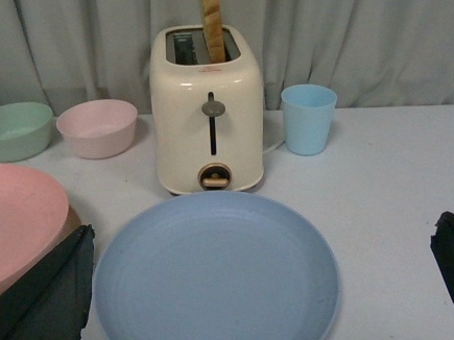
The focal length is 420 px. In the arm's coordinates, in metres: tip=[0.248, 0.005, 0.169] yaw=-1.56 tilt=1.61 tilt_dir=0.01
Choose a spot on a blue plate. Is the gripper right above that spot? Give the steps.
Blue plate: pixel (215, 286)
Where the gripper would land: below the image
Gap right in the image: about -0.014 m
Gap up in the image: about 0.206 m
Image right, in the arm's axes = (cos(yaw), sin(yaw)) = (cos(-1.56), sin(-1.56)) = (0.011, -1.000)
Image up, in the arm's axes = (-sin(yaw), cos(yaw)) = (1.000, 0.011)
Move = gap right * image right + gap up * image up = -0.014 * (0.011, -1.000) + 0.206 * (1.000, 0.011) = (0.206, 0.016) m
Target = tip + move = (0.248, 0.005) + (0.206, 0.016) = (0.454, 0.021) m
Length of the move = sqrt(0.206^2 + 0.016^2) = 0.207 m
Lined up (within 0.02 m)? 0.207 >= 0.02, so no
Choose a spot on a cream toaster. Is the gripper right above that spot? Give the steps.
Cream toaster: pixel (206, 124)
Where the gripper would land: below the image
Gap right in the image: about -0.020 m
Gap up in the image: about 0.327 m
Image right, in the arm's axes = (cos(yaw), sin(yaw)) = (cos(-1.56), sin(-1.56)) = (0.011, -1.000)
Image up, in the arm's axes = (-sin(yaw), cos(yaw)) = (1.000, 0.011)
Move = gap right * image right + gap up * image up = -0.020 * (0.011, -1.000) + 0.327 * (1.000, 0.011) = (0.327, 0.024) m
Target = tip + move = (0.248, 0.005) + (0.327, 0.024) = (0.575, 0.029) m
Length of the move = sqrt(0.327^2 + 0.024^2) = 0.328 m
Lined up (within 0.02 m)? 0.328 >= 0.02, so no
